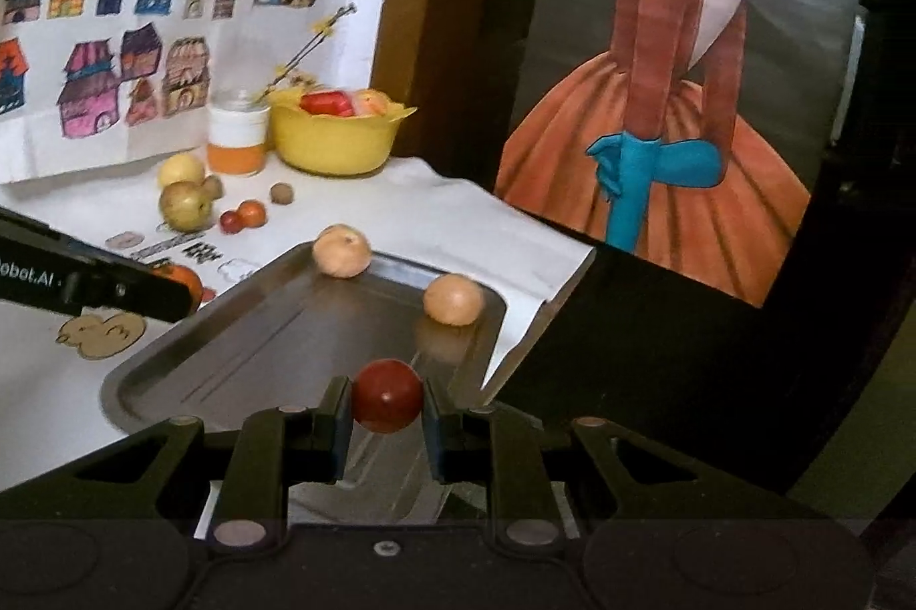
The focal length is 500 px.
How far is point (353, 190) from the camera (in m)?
0.67
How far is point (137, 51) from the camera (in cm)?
49.1
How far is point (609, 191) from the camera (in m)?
0.86
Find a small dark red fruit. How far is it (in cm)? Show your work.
Position in the image: (387, 388)
Edges: (387, 359), (387, 433)
Size in pixels = 433 - 359 = 74 px
Actual size ≈ 2.0 cm
Depth = focal length × actual size / size in pixels = 500 × 2.0 / 74 = 13.5 cm
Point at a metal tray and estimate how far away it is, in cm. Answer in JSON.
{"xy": [290, 328], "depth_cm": 37.8}
